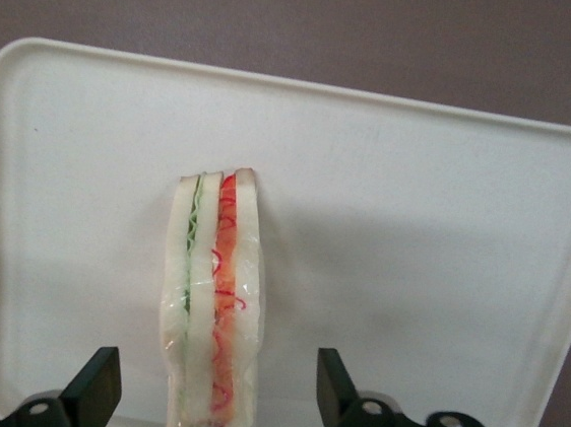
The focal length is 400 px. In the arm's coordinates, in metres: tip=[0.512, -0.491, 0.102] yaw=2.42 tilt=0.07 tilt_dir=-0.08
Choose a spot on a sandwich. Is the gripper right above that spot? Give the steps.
Sandwich: pixel (212, 308)
Spot straight below the gripper: (227, 333)
Gap right in the picture: about -0.006 m
Gap up in the picture: about 0.012 m
Picture right, in the arm's axes = (cos(yaw), sin(yaw)) = (cos(2.42), sin(2.42)) = (-0.751, 0.661)
Picture up, in the arm's axes = (-sin(yaw), cos(yaw)) = (-0.661, -0.751)
Move = gap right * picture right + gap up * picture up = -0.006 * (-0.751, 0.661) + 0.012 * (-0.661, -0.751) = (-0.003, -0.013) m
New position = tip + move = (0.512, -0.491) + (-0.003, -0.013) = (0.509, -0.504) m
Length of the move = sqrt((-0.003)^2 + (-0.013)^2) = 0.013 m
Lined up (within 0.02 m)? 0.013 < 0.02, so yes
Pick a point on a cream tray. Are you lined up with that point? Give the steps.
Cream tray: pixel (380, 237)
Spot straight below the gripper: (227, 333)
Gap right in the picture: about 0.090 m
Gap up in the picture: about 0.030 m
Picture right, in the arm's axes = (cos(yaw), sin(yaw)) = (cos(2.42), sin(2.42)) = (-0.751, 0.661)
Picture up, in the arm's axes = (-sin(yaw), cos(yaw)) = (-0.661, -0.751)
Move = gap right * picture right + gap up * picture up = 0.090 * (-0.751, 0.661) + 0.030 * (-0.661, -0.751) = (-0.087, 0.037) m
New position = tip + move = (0.512, -0.491) + (-0.087, 0.037) = (0.425, -0.454) m
Length of the move = sqrt((-0.087)^2 + 0.037^2) = 0.095 m
Lined up (within 0.02 m)? 0.095 >= 0.02, so no
